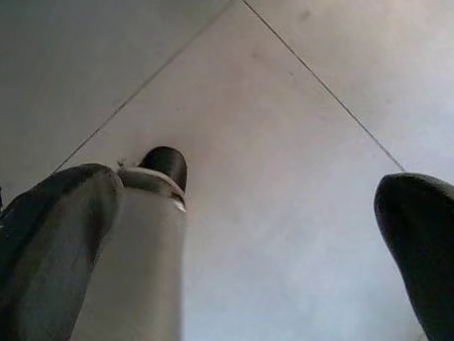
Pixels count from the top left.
<question>The spot at pixel 204,159 vs the spot at pixel 78,240: is the first one nearer the camera? (Y/N)</question>
<answer>N</answer>
<question>Can you tell how far the tiled floor located at 309,86 is from the camera in centimetres?</question>
<answer>61.8 centimetres or so.</answer>
<question>How long would a straight line from the tiled floor located at 309,86 to the spot at pixel 78,240 be in centimetres?</question>
<answer>Approximately 57.8 centimetres.</answer>
<question>What's the camera's distance to the spot at pixel 175,139 in centimetres?</question>
<answer>Maybe 60.5 centimetres.</answer>
<question>Give me the range from the camera to the spot at pixel 65,317. In centimetres, please.</question>
<answer>Close to 7.6 centimetres.</answer>
